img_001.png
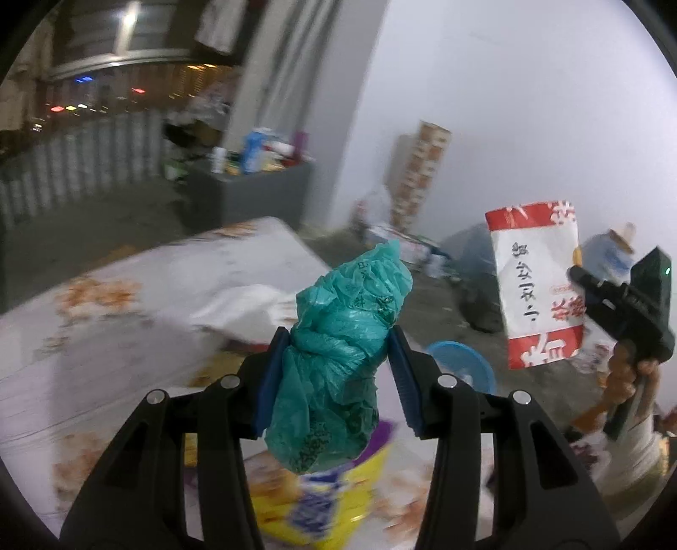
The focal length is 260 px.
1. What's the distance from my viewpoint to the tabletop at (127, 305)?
about 0.271 m
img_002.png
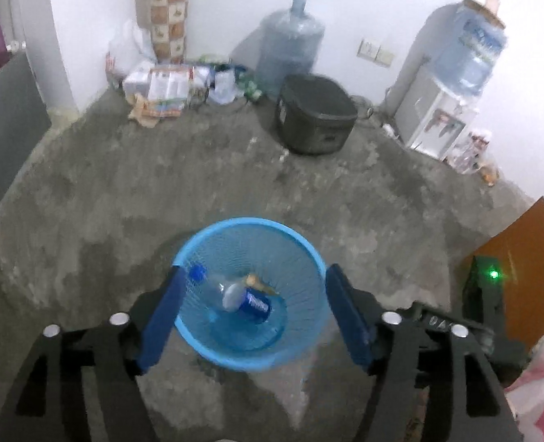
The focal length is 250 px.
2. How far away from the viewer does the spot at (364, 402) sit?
about 0.512 m
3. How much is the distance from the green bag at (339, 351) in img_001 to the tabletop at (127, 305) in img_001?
about 0.342 m
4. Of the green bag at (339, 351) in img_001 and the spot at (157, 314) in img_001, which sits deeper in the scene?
the spot at (157, 314) in img_001
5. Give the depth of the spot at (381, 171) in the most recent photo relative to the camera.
about 0.921 m
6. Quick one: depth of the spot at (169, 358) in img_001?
about 0.243 m
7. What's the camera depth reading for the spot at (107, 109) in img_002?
about 0.837 m
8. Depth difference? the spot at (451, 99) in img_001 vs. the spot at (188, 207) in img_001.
about 0.184 m
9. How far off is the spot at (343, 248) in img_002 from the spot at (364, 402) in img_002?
about 0.453 m
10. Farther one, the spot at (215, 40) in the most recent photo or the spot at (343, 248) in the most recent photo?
the spot at (215, 40) in the most recent photo
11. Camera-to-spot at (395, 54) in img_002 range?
about 0.918 m
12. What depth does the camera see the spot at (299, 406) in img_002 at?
about 0.486 m
